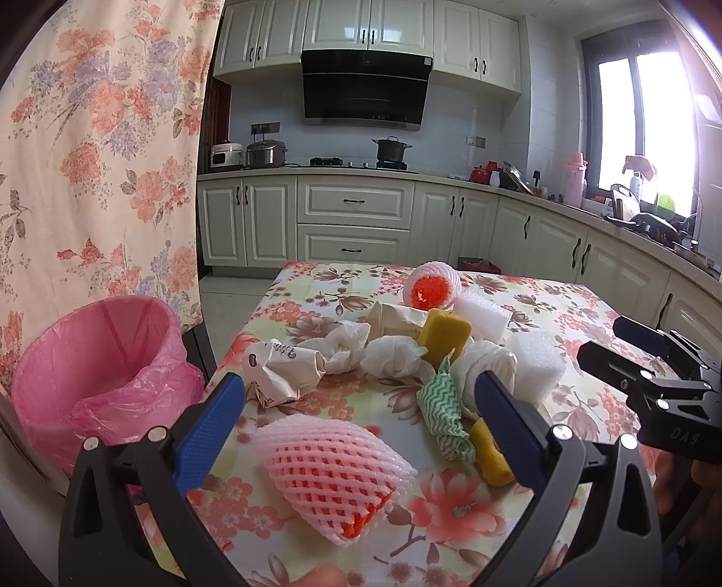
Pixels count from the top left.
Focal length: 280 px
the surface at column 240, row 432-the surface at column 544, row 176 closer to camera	surface at column 240, row 432
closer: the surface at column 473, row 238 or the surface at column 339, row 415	surface at column 339, row 415
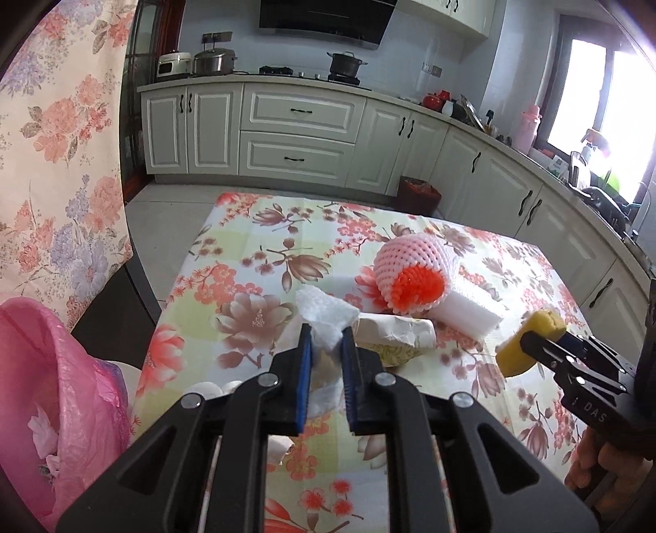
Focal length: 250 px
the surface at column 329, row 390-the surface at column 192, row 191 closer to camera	surface at column 329, row 390
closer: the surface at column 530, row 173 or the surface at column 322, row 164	surface at column 530, row 173
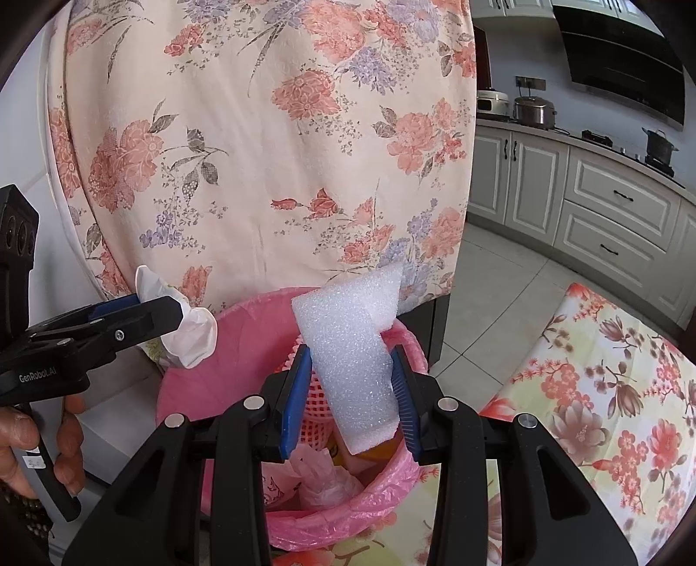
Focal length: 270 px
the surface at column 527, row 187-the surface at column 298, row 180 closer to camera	surface at column 298, row 180
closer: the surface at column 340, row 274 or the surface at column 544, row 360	surface at column 544, row 360
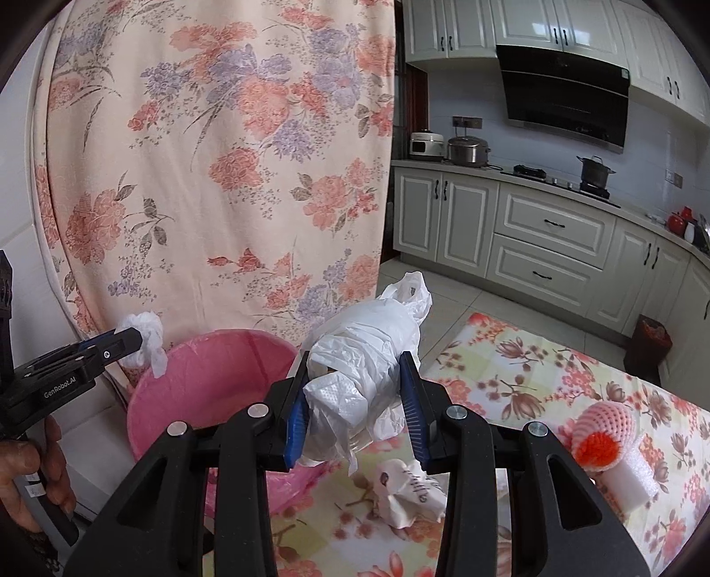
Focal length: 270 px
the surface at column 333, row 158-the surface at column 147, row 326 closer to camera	surface at column 147, row 326
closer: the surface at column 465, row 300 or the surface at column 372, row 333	surface at column 372, row 333
